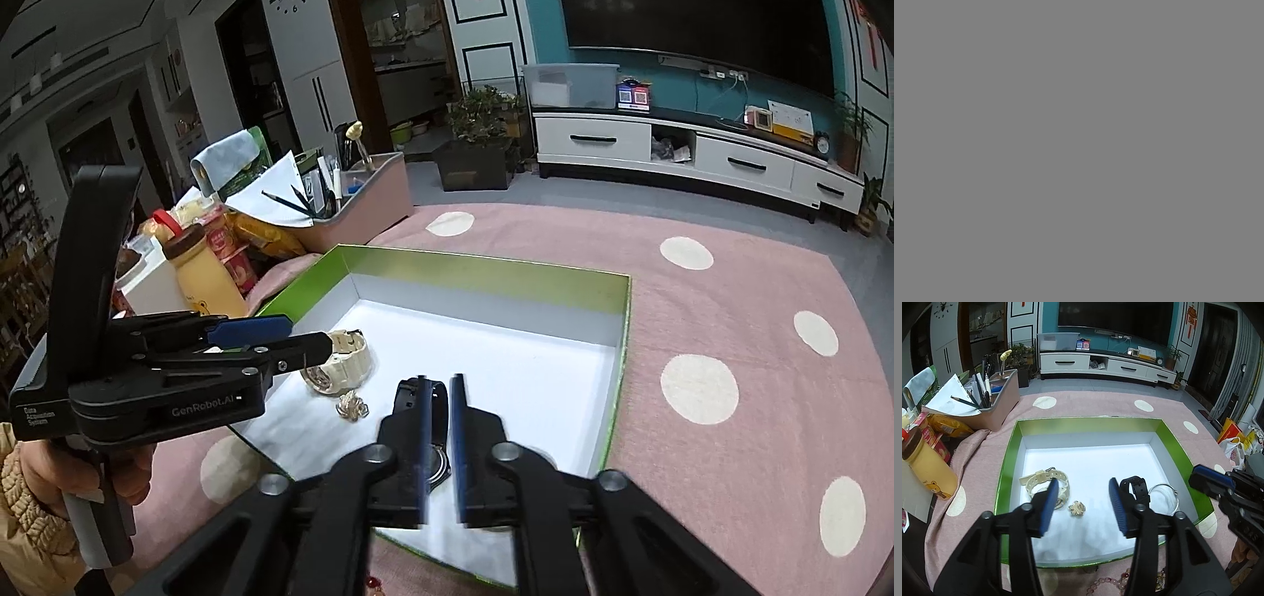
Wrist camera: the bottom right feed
- closer: point <1100, 503> or the green box at <1008, 451>: green box at <1008, 451>
- closer: the small gold trinket at <1077, 507> or point <1149, 431>: small gold trinket at <1077, 507>
- closer: the pink spotted cloth at <976, 460> or the black watch at <1136, 488>: black watch
- closer: point <1122, 397> or point <1093, 505>: point <1093, 505>
- closer: point <978, 430> or point <983, 474>: point <983, 474>
- camera range to point <1058, 392> (cm): 42.0
